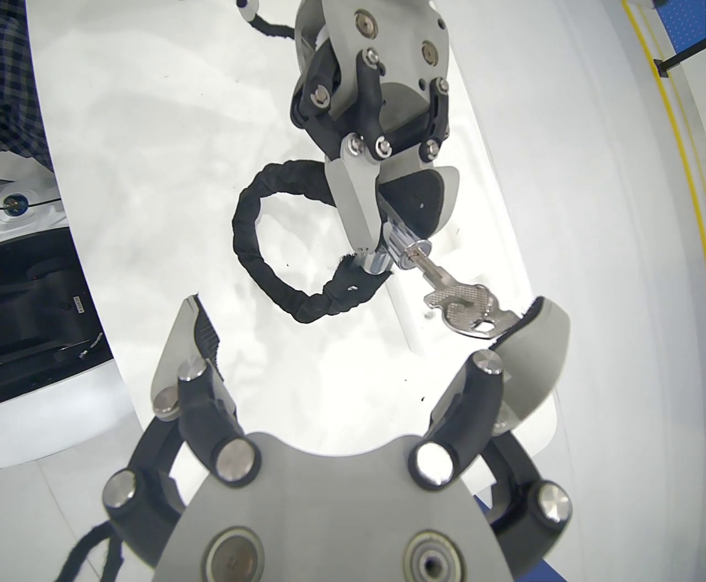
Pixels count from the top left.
<question>For this image, determine the depth of the point at (356, 364).
[a] 27.7in
[b] 14.9in</question>
<answer>b</answer>
<question>Which is nearest the camera out of the chrome lock cylinder near (405, 250) and the point at (320, 382)?
[a] the chrome lock cylinder near (405, 250)
[b] the point at (320, 382)</question>
<answer>a</answer>
<question>Estimate the camera's range to the point at (428, 266).
[a] 0.7in
[b] 1.4in
[c] 2.6in
[d] 4.8in</question>
<answer>d</answer>
<question>Say the depth of the point at (496, 52).
[a] 30.0in
[b] 45.6in</question>
<answer>b</answer>
<question>Verify: the point at (568, 123) has smaller depth from the camera than the point at (220, 135).
[a] Yes
[b] No</question>
<answer>b</answer>
<question>Distance from camera to the point at (619, 422): does it exceed 120in?
[a] No
[b] Yes</question>
<answer>a</answer>
<question>how far the chrome lock cylinder near (405, 250) from the point at (568, 123)
[a] 70.6in
[b] 102.3in</question>
<answer>a</answer>
